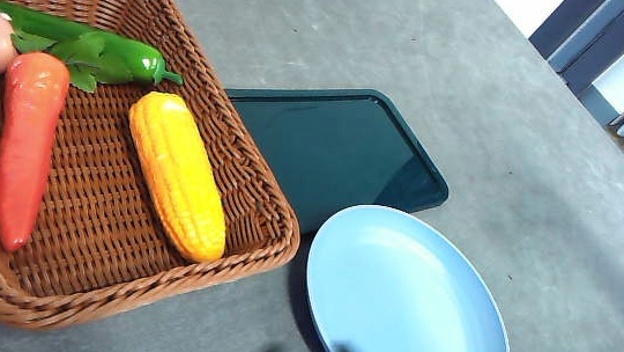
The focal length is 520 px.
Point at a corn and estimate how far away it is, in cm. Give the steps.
Location: (176, 175)
Opposite edges: (148, 188), (212, 166)
Size in the image = sqrt((212 - 148)**2 + (188 - 166)**2) = 68 px
Actual size ~ 4.5 cm
Depth = focal length * actual size / size in the image = 520 * 4.5 / 68 = 34.4 cm
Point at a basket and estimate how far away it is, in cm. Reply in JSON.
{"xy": [245, 160], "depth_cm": 38.3}
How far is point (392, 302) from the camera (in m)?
0.454
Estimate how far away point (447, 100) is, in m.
0.721
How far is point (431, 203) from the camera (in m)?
0.559
